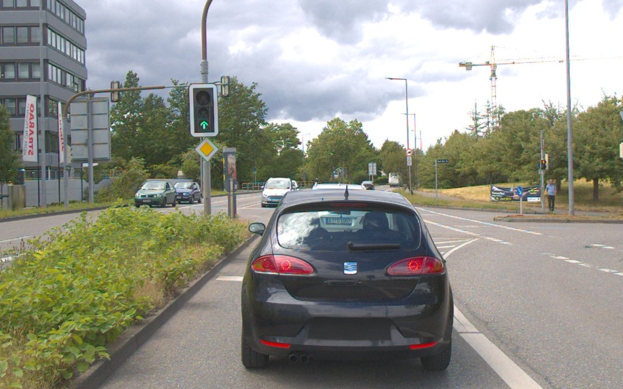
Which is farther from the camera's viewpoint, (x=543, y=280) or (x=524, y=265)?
(x=524, y=265)

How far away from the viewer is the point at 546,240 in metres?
18.8

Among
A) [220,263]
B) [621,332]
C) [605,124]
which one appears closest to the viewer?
[621,332]

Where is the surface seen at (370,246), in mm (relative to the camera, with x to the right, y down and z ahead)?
(435, 367, 5255)

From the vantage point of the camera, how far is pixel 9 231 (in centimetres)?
2200

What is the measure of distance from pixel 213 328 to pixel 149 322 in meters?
0.70

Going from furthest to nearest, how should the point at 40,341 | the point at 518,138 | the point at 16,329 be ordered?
the point at 518,138 > the point at 16,329 > the point at 40,341

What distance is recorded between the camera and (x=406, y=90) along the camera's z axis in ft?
211

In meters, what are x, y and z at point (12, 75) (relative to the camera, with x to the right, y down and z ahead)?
(-29.47, -11.17, 70.82)

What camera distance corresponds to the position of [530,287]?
10825 millimetres

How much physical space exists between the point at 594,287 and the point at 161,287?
636 centimetres

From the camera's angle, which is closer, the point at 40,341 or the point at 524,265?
the point at 40,341

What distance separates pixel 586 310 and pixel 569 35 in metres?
22.7

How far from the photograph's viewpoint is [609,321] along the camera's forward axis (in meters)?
8.09

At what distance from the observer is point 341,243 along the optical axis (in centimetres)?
586

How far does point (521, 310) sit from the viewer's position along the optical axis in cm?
886

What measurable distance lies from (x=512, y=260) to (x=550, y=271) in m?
1.70

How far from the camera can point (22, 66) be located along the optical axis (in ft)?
232

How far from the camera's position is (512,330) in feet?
24.9

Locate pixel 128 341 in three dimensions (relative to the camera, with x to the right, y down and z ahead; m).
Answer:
(-1.61, 1.23, 6.34)

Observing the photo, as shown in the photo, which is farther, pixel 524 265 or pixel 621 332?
pixel 524 265

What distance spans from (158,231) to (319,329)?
289 inches

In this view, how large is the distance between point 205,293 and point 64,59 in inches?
2793
